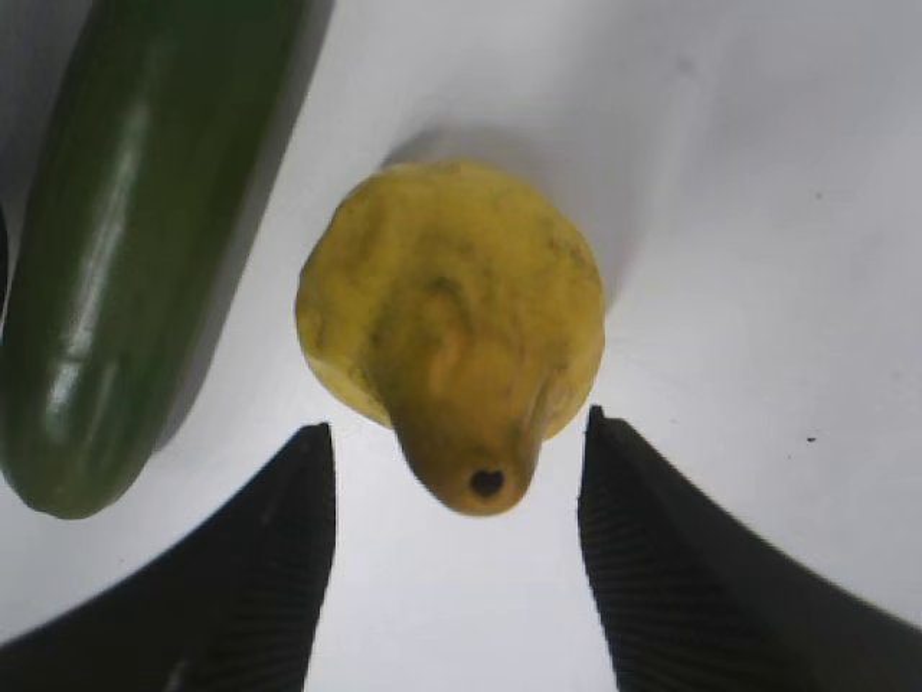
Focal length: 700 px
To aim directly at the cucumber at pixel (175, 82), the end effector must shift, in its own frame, up.
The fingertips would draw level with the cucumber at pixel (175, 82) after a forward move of 74 millimetres.
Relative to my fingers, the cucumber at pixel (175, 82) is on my left.
